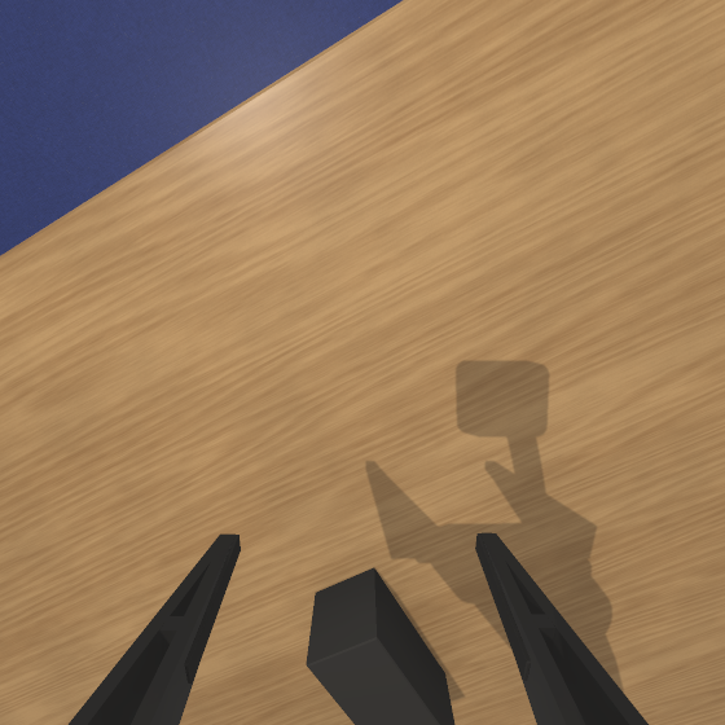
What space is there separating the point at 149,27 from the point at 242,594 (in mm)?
1246

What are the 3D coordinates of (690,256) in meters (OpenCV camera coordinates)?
(0.165, -0.053, 0.203)

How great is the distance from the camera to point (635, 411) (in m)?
0.229

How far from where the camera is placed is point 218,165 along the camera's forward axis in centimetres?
18.9

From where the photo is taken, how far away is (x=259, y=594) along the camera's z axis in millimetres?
271

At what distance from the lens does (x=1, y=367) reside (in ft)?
0.723

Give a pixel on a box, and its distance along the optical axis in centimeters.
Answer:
[374, 657], 22.1 centimeters

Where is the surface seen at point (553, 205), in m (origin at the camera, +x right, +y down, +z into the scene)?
(0.092, -0.076, 0.195)

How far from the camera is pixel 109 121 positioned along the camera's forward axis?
1016mm

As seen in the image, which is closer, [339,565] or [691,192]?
[691,192]

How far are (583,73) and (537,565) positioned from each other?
0.901 feet

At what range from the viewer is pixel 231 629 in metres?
0.281

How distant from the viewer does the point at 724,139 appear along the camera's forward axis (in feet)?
0.611

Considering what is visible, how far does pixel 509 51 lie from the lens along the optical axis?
0.175 meters

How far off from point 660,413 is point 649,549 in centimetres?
9.7

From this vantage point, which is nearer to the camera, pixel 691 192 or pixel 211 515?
pixel 691 192

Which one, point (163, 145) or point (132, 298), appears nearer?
point (132, 298)

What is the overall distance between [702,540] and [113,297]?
38.0cm
